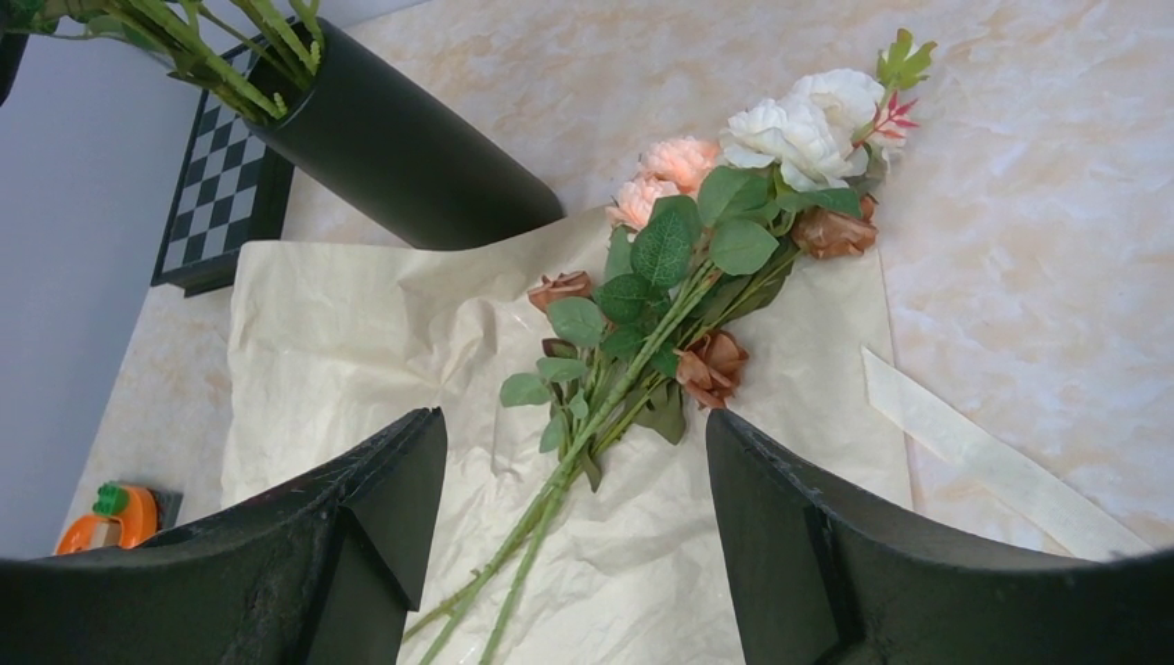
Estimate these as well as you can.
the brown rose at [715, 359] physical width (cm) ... 4.0
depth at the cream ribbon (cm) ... 27.0
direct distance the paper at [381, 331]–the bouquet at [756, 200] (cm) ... 28.4
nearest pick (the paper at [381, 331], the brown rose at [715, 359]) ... brown rose
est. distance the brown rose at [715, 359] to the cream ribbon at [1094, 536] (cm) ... 19.3
